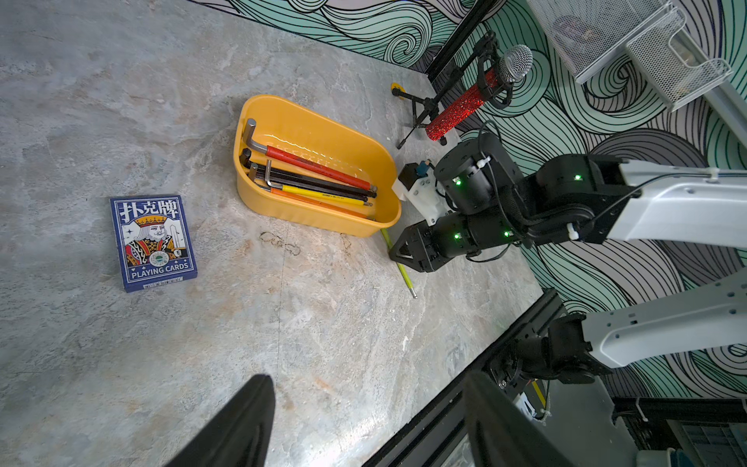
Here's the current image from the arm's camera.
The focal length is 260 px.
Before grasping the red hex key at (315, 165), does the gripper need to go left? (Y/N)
Y.
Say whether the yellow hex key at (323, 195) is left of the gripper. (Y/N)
Y.
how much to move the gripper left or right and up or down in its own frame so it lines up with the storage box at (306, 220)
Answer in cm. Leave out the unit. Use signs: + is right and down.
(-9.0, 6.3)
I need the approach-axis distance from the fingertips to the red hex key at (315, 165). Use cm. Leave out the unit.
36.4
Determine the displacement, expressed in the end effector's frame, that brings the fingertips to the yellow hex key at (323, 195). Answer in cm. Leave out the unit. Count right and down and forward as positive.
(-7.5, 5.1, 35.1)
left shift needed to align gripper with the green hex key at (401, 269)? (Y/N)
N.
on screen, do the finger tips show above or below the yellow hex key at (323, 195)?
Below.
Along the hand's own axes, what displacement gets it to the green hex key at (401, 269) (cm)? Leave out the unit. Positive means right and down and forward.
(5.5, 15.9, 31.0)
